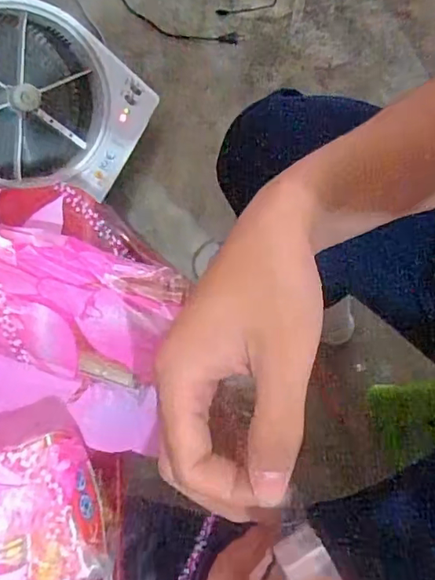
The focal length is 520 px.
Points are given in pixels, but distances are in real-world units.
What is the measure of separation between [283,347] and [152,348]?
0.461 ft

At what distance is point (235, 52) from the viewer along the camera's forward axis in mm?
1072

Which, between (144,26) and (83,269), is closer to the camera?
(83,269)

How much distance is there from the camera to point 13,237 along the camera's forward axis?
1.226 feet

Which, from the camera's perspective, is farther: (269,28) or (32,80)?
(269,28)

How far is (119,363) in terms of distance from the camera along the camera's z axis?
0.359m

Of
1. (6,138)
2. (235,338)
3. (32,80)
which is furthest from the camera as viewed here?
(32,80)

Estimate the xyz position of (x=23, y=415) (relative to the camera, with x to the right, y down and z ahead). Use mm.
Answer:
(-138, 87, 398)

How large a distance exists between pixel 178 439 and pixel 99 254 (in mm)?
178

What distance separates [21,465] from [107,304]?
4.23 inches

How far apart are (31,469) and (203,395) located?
16.0 cm

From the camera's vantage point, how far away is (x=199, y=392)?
23.9cm

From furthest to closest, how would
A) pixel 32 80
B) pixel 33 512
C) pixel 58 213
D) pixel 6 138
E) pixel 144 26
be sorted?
pixel 144 26 → pixel 32 80 → pixel 6 138 → pixel 58 213 → pixel 33 512

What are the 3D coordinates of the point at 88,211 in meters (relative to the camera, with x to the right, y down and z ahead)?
(-0.107, -0.067, 0.436)

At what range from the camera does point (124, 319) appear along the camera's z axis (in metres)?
0.355

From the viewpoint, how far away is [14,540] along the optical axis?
0.330m

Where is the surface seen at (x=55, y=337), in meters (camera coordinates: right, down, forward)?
(-0.108, 0.029, 0.361)

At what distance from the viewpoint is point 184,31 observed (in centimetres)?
113.1

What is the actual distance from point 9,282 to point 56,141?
1.933 ft

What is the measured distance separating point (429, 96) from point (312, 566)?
0.939 feet

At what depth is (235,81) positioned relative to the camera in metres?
1.061

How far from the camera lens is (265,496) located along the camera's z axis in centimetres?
23.6

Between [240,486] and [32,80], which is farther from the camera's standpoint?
[32,80]
